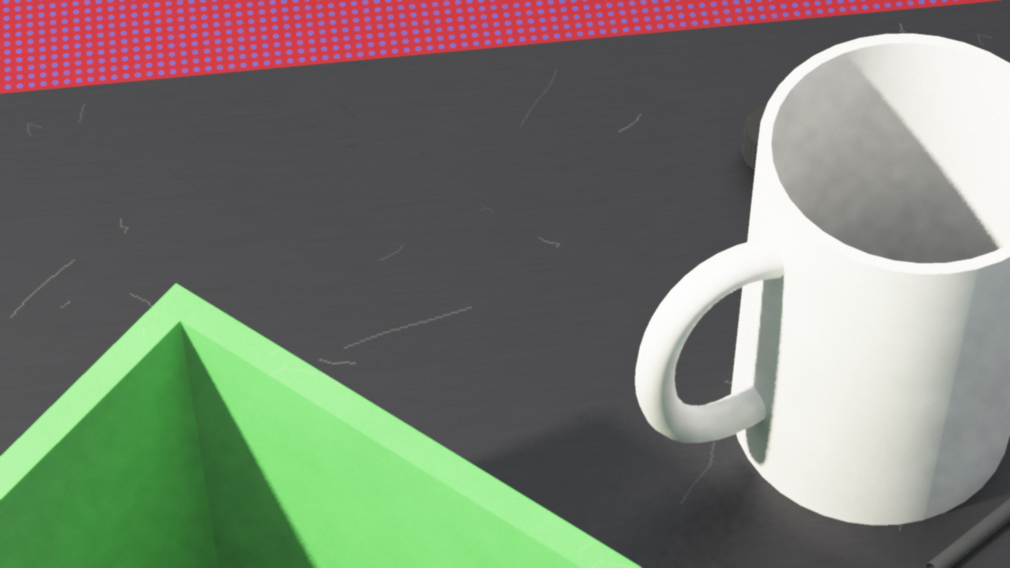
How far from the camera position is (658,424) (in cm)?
72.3

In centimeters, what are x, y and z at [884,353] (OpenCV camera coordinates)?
(9.4, 1.7, 69.3)

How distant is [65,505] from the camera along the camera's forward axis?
0.643 metres

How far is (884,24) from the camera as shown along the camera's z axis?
0.865m

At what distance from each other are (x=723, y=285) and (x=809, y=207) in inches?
3.02

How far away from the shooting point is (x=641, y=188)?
0.825m

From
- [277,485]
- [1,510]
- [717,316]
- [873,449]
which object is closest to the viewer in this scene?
[1,510]

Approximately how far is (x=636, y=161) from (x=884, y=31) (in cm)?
9.4

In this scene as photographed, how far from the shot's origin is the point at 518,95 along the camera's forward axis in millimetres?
848

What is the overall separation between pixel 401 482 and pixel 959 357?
153 mm

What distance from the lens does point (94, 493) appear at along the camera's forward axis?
652 millimetres

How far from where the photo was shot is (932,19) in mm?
866

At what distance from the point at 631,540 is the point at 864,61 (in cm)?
14.3

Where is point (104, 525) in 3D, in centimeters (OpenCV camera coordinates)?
(-9.5, 5.7, 66.5)

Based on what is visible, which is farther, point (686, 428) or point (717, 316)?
point (717, 316)

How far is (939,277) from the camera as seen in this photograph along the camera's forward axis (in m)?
0.668

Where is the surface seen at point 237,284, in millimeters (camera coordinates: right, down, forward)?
(-76, 0, 804)

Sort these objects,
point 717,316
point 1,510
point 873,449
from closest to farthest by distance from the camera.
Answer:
point 1,510 < point 873,449 < point 717,316

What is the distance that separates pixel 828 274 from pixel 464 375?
14.1 centimetres

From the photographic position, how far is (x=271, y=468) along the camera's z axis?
669 millimetres

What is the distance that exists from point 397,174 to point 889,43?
0.579 ft
